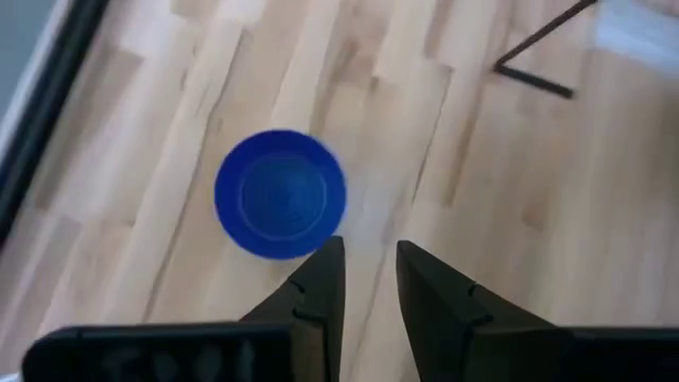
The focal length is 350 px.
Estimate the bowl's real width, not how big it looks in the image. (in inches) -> 4.8 in
